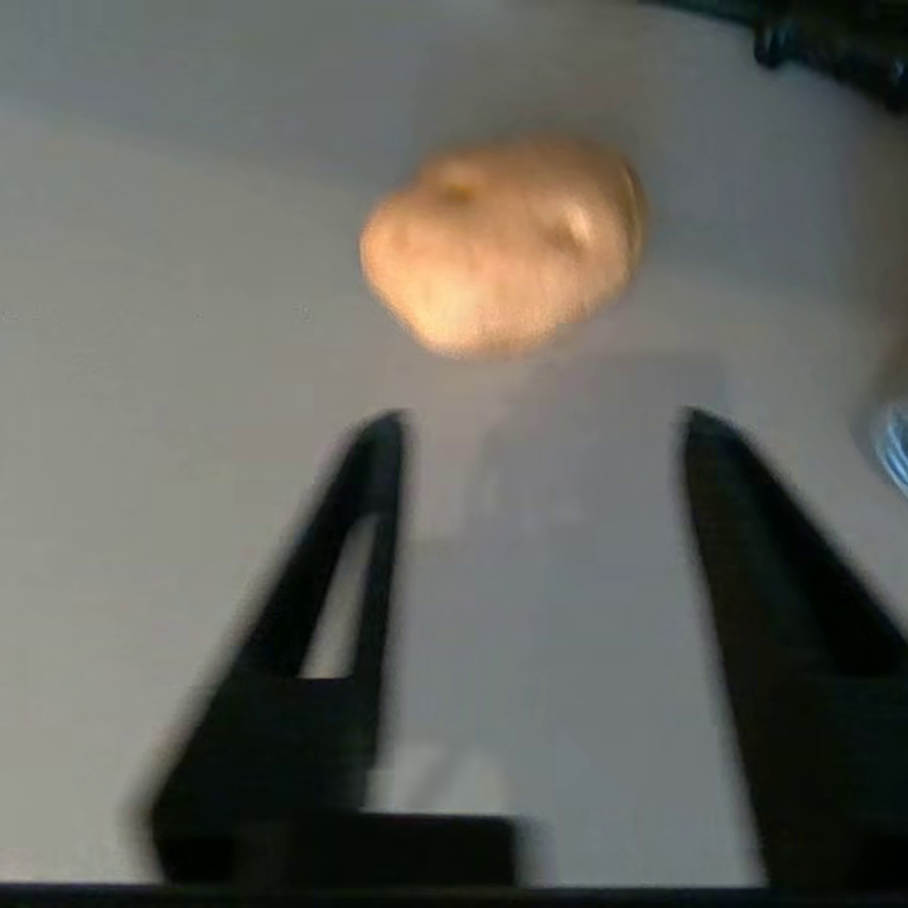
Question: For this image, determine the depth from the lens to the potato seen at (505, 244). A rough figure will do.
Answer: 0.24 m

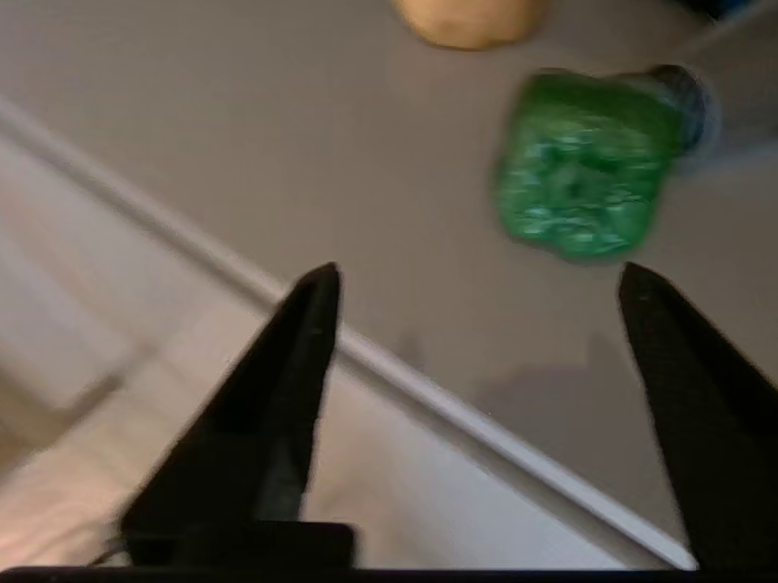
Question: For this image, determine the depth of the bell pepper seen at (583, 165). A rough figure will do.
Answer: 0.22 m

